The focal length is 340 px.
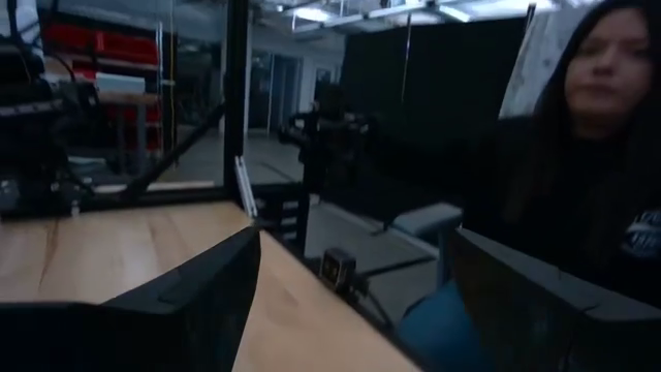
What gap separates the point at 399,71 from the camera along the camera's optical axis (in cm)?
258.4

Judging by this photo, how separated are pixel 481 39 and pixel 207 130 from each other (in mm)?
2008

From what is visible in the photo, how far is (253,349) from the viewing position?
348 millimetres

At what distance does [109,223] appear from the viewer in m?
0.611

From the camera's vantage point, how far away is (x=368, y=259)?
7.937ft

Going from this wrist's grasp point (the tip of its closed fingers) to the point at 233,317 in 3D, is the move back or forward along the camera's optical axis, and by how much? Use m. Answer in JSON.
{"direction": "back", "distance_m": 0.027}

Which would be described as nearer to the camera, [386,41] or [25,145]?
[25,145]

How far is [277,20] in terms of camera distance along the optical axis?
16.630 ft

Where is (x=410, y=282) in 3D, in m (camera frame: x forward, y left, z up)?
(2.164, -0.503, -0.603)

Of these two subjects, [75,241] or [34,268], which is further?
[75,241]

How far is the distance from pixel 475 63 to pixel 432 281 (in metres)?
1.442

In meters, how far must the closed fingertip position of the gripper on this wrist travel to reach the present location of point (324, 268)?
0.387

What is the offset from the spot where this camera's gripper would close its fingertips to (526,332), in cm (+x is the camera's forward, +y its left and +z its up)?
(-3.5, -3.3, -1.3)

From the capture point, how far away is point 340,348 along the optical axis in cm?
36.4

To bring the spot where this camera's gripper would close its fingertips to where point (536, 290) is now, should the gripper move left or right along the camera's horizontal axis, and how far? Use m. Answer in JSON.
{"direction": "right", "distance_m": 0.033}

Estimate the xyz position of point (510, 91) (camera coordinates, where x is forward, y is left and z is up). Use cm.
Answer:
(169.7, -90.9, 50.0)

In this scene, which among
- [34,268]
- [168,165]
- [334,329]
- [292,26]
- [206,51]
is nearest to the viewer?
[334,329]

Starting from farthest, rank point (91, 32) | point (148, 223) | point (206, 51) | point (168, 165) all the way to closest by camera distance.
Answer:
point (206, 51) > point (91, 32) > point (168, 165) > point (148, 223)

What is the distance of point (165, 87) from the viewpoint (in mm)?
3909

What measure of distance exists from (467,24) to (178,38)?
3834 millimetres

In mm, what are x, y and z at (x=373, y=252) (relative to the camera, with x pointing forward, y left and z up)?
(2545, -307, -480)

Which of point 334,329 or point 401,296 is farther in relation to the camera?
point 401,296

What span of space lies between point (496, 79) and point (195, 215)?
199.2 centimetres

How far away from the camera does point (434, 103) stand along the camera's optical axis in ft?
7.720

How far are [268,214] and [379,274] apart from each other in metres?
1.538

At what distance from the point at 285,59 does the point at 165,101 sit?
2008 mm

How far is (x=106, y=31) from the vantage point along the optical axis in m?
3.482
